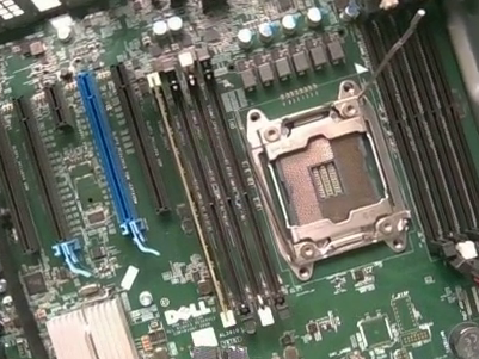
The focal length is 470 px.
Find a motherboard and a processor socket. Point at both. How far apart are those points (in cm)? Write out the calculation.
Motherboard: at (217, 169), depth ≈ 27.1 cm
Processor socket: at (326, 180), depth ≈ 27.1 cm
Gap in the image plane ≈ 6.3 cm
Depth gap = 27.1 - 27.1 = 0.0 cm
Straight-line distance = sqrt(gap in the image plane^2 + depth gap^2) = sqrt(6.3^2 + 0.0^2) = 6.3 cm
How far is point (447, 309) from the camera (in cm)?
27.1
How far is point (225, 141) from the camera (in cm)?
27.1
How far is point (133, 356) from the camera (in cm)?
27.2
